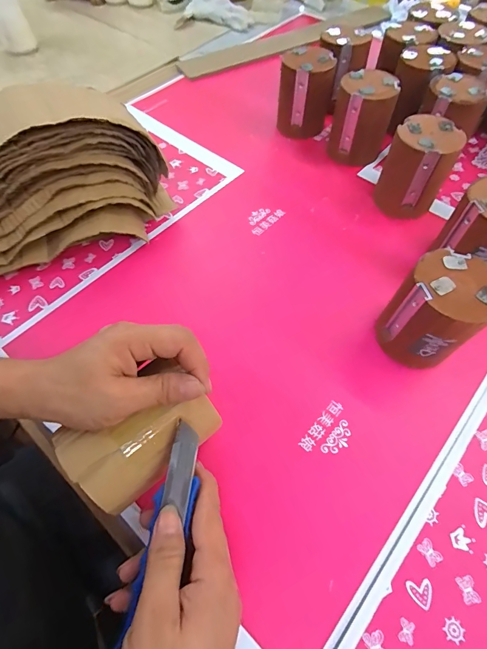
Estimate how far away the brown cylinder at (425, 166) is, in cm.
46.3
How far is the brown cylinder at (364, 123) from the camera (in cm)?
51.9
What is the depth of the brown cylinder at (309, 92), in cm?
54.9
